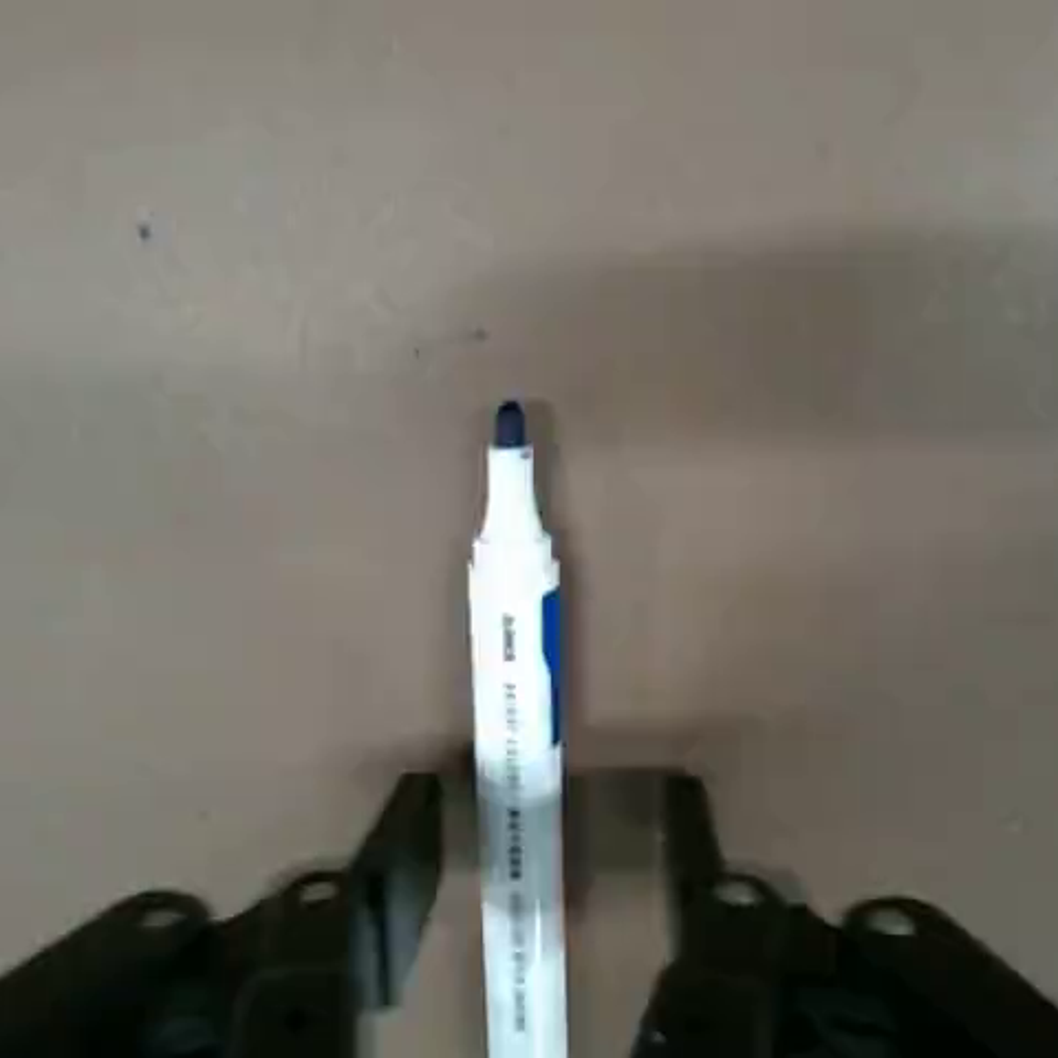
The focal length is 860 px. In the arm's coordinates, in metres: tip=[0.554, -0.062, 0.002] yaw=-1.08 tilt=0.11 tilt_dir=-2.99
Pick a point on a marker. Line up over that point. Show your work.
Marker: at (514, 574)
Going straight down, the gripper lands at: (553, 818)
Offset right in the image ≈ -0.004 m
Offset up in the image ≈ 0.050 m
Image right, in the arm's axes = (cos(yaw), sin(yaw)) = (cos(-1.08), sin(-1.08)) = (0.471, -0.882)
Image up, in the arm's axes = (-sin(yaw), cos(yaw)) = (0.882, 0.471)
Move = offset right · image right + offset up · image up = -0.004 · (0.471, -0.882) + 0.050 · (0.882, 0.471) = (0.042, 0.027) m
New position = tip + move = (0.554, -0.062) + (0.042, 0.027) = (0.596, -0.035) m
Length of the move = √(0.042² + 0.027²) = 0.050 m
Lined up before the move (within 0.02 m)? 0.050 ≥ 0.02, so no
